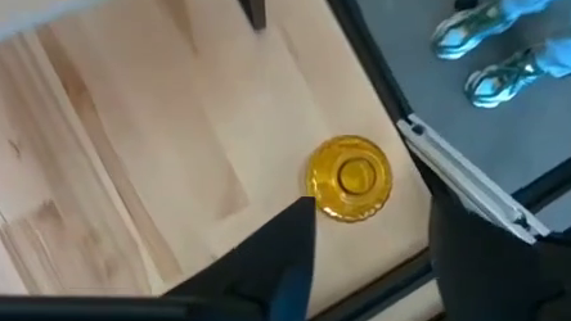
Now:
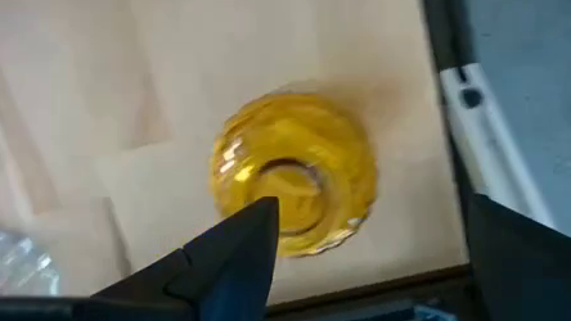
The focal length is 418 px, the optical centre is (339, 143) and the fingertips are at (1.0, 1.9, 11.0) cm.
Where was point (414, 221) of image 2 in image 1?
[411, 213]
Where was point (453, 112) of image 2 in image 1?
[411, 140]
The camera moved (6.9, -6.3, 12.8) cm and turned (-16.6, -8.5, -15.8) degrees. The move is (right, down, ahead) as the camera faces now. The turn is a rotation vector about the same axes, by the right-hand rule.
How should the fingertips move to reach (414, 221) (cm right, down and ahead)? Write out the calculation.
In image 1: (411, 213)
Lens distortion: small
With the camera's turn undone = (411, 213) rotated by (16.6, 8.5, 15.8) degrees = (469, 119)
Disparity in y = 119 - 221 = -102 px
Pixels from centre = 119 - 143 = -24 px
Depth = (focal length × move down - pixels from centre × move ahead) / disparity = (418 × (-6.3) - (-24) × 12.8) / (-102) = (-2633.4 - (-307.2)) / (-102) = -2326.2 / (-102) = 22.8 cm
Right of the camera = (x - centre x) × depth / focal length = (414 - 339) × 22.8 / 418 = 4.1 cm
Down from the camera = (y - centre y) × depth / focal length = (221 - 143) × 22.8 / 418 = 4.3 cm
Offset = (right, down, depth) - fingertips = (4.1, 4.3, 22.8) - (1.0, 1.9, 11.0) = (3.1, 2.4, 11.8) cm
Would closing now pinch that exact spot? no
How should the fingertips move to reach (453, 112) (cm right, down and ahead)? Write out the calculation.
In image 1: (411, 140)
Lens distortion: small
With the camera's turn undone = (411, 140) rotated by (16.6, 8.5, 15.8) degrees = (496, 45)
Disparity in y = 45 - 112 = -67 px
Pixels from centre = 45 - 143 = -98 px
Depth = (focal length × move down - pixels from centre × move ahead) / disparity = (418 × (-6.3) - (-98) × 12.8) / (-67) = (-2633.4 - (-1254.4)) / (-67) = -1379 / (-67) = 20.6 cm
Right of the camera = (x - centre x) × depth / focal length = (453 - 339) × 20.6 / 418 = 5.6 cm
Down from the camera = (y - centre y) × depth / focal length = (112 - 143) × 20.6 / 418 = -1.5 cm
Offset = (right, down, depth) - fingertips = (5.6, -1.5, 20.6) - (1.0, 1.9, 11.0) = (4.6, -3.4, 9.6) cm
Would closing now pinch that exact spot? no
